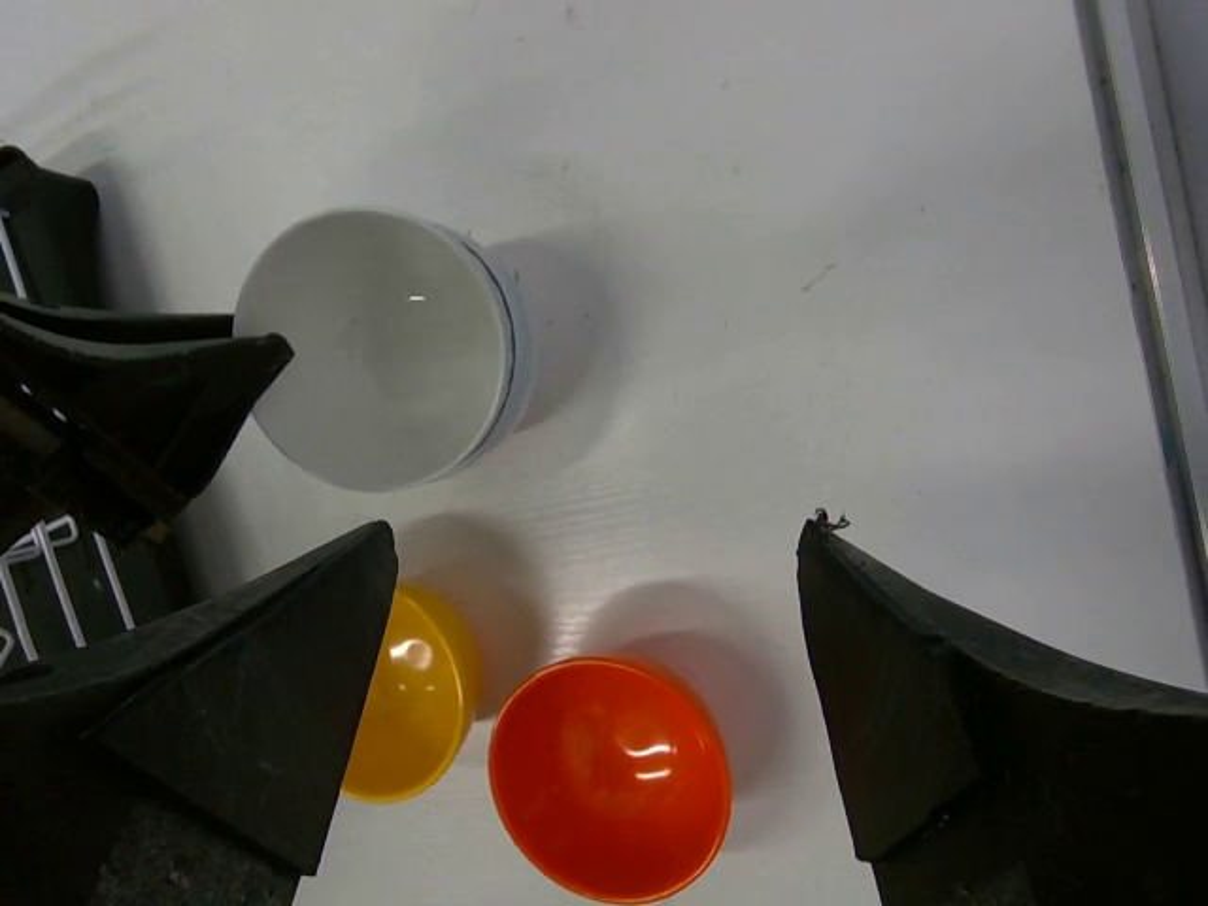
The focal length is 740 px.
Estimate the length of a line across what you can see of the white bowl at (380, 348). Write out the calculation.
Real size ≈ 11.9 cm
Edge pixels: (355, 209), (418, 484)
Size in the image = √((418 − 355)² + (484 − 209)²) = 282 px
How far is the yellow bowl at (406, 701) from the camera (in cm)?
35.6
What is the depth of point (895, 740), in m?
0.094
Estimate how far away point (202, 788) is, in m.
0.082
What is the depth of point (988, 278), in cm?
31.8
